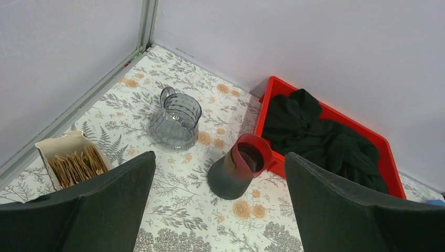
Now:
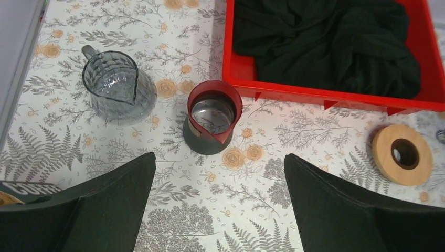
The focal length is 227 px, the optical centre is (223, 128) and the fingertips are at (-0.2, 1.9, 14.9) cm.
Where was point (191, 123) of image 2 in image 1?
[229, 159]
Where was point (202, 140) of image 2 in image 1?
[226, 181]
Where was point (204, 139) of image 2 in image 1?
[232, 177]
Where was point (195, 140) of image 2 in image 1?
[219, 180]
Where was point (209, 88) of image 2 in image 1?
[247, 141]
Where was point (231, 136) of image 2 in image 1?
[244, 191]
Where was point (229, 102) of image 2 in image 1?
[256, 157]
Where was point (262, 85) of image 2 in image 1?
[279, 156]
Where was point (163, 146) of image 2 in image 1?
[189, 178]
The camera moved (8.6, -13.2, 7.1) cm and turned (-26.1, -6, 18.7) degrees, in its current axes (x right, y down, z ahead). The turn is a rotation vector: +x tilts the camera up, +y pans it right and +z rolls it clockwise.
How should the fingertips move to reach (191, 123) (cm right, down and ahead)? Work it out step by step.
Same point in image 1: (229, 159)
Lens distortion: small
Without the rotation = (229, 159) rotated by (26.1, 6, -18.7) degrees = (246, 46)
Parallax in y = 46 − 123 = -77 px
Pixels from centre = 46 − 128 = -82 px
Depth = (focal length × move down − pixels from centre × move ahead) / parallax = (227 × (-13.2) − (-82) × 7.1) / (-77) = (-2996.4 − (-582.2)) / (-77) = -2414.2 / (-77) = 31.4 cm
Right of the camera = (x − centre x) × depth / focal length = (191 − 223) × 31.4 / 227 = -4.4 cm
Down from the camera = (y − centre y) × depth / focal length = (123 − 128) × 31.4 / 227 = -0.7 cm
Offset = (right, down, depth) − fingertips = (-4.4, -0.7, 31.4) − (-0.2, 1.9, 14.9) = (-4.2, -2.6, 16.5) cm
If I closed now, would that point be between the fingertips? no
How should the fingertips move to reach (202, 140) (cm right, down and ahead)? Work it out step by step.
Same point in image 1: (226, 181)
Lens distortion: small
Without the rotation = (226, 181) rotated by (26.1, 6, -18.7) degrees = (250, 70)
Parallax in y = 70 − 140 = -70 px
Pixels from centre = 70 − 128 = -58 px
Depth = (focal length × move down − pixels from centre × move ahead) / parallax = (227 × (-13.2) − (-58) × 7.1) / (-70) = (-2996.4 − (-411.8)) / (-70) = -2584.6 / (-70) = 36.9 cm
Right of the camera = (x − centre x) × depth / focal length = (202 − 223) × 36.9 / 227 = -3.4 cm
Down from the camera = (y − centre y) × depth / focal length = (140 − 128) × 36.9 / 227 = 2.0 cm
Offset = (right, down, depth) − fingertips = (-3.4, 2.0, 36.9) − (-0.2, 1.9, 14.9) = (-3.2, 0.1, 22.0) cm
If I closed now, would that point be between the fingertips? no
